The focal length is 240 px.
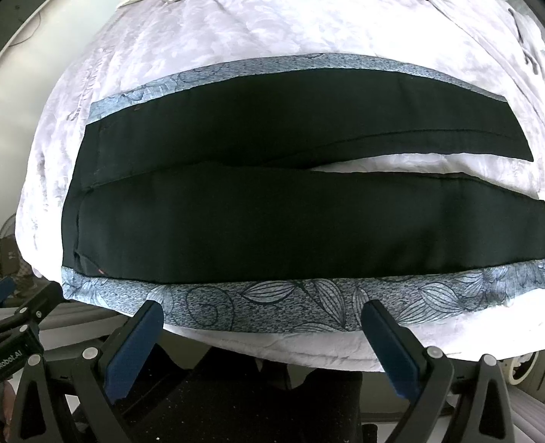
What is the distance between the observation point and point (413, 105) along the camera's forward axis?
258 millimetres

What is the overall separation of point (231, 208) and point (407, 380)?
8.87 inches

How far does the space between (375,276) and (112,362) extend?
222 mm

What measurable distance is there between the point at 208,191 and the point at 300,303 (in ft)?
0.521

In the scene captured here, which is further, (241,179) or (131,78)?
(131,78)

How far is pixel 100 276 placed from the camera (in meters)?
0.255

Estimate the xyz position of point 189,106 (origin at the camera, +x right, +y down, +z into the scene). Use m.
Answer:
(-0.120, -0.170, 0.303)

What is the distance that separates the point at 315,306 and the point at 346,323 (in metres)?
0.035

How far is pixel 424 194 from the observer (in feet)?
0.762

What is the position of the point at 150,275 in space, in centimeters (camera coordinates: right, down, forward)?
(-13.8, 6.0, 23.6)

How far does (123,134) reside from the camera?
1.029ft

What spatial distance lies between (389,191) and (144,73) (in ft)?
1.538

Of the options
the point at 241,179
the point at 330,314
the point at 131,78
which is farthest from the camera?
the point at 131,78

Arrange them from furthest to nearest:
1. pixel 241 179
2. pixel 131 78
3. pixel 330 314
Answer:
pixel 131 78
pixel 241 179
pixel 330 314

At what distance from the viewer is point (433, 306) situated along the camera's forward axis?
0.613 feet

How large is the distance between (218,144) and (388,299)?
262mm

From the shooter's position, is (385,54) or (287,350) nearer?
(287,350)

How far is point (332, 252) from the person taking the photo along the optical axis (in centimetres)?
22.5

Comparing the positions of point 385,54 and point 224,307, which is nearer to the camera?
point 224,307

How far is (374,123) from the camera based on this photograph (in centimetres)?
26.0

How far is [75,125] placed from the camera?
1.167ft

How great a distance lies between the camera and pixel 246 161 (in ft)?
0.897

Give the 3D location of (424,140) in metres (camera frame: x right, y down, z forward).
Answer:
(0.200, -0.108, 0.250)
